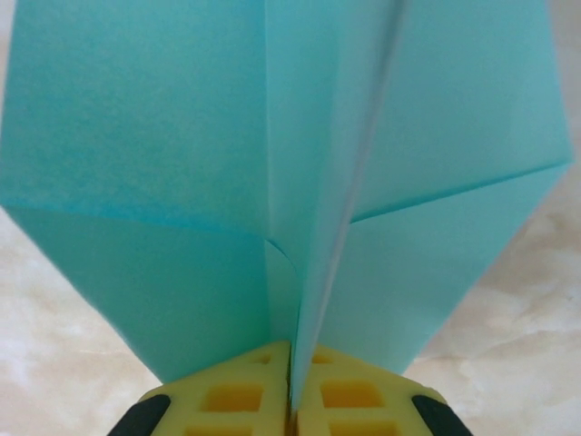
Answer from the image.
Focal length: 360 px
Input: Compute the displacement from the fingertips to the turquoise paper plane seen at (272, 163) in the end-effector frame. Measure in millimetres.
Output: 5 left; 49 up; 11 forward
